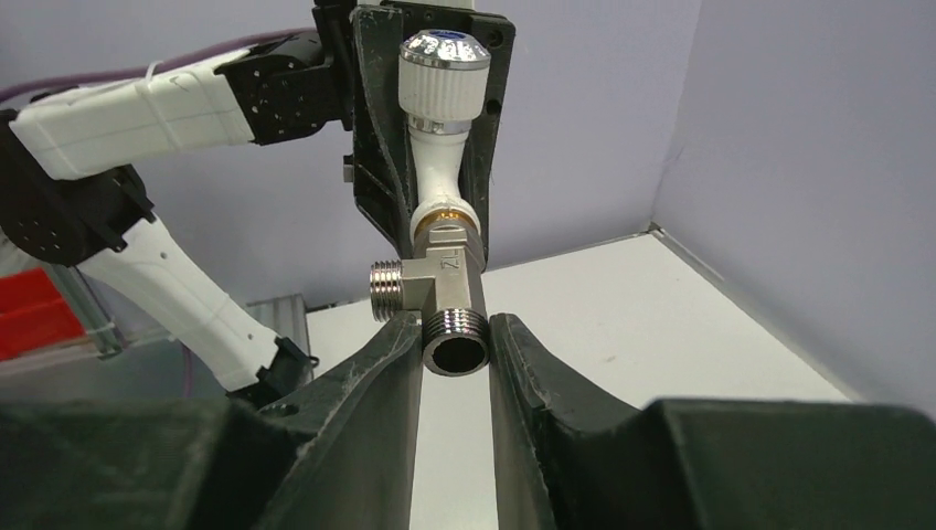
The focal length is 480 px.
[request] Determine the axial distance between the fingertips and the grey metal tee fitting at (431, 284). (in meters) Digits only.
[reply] 0.012
